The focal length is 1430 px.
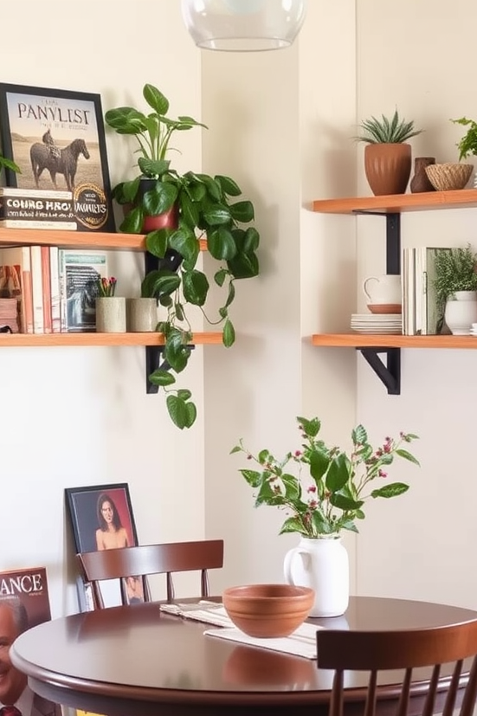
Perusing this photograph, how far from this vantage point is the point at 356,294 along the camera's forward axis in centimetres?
434

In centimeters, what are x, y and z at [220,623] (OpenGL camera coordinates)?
(-4, -62, -331)

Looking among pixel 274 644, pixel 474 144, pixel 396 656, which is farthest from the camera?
pixel 474 144

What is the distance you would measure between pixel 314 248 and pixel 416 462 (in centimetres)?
92

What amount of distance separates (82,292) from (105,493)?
23.2 inches

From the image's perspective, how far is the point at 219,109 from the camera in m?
4.42

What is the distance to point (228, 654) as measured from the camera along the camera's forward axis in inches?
119

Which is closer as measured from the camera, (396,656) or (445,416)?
(396,656)

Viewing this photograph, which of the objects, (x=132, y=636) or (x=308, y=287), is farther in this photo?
(x=308, y=287)

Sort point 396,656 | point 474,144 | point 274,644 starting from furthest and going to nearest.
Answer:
point 474,144 > point 274,644 > point 396,656

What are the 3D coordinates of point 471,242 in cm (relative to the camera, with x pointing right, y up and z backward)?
(65, 32, -405)

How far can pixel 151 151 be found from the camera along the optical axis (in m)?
4.28

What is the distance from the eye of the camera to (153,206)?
4082 millimetres

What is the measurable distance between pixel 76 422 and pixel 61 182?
681 millimetres

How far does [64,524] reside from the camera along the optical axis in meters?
4.10

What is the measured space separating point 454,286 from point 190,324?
88 cm

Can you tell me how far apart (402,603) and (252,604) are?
0.60 meters

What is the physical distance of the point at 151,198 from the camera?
4080 mm

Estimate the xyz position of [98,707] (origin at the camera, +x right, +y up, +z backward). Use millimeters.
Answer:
(-275, -685, -2773)

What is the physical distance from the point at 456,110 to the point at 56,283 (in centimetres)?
122

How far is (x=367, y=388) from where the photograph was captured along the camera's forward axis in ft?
14.1

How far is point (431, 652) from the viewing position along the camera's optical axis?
8.33 ft

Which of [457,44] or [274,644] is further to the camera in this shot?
[457,44]
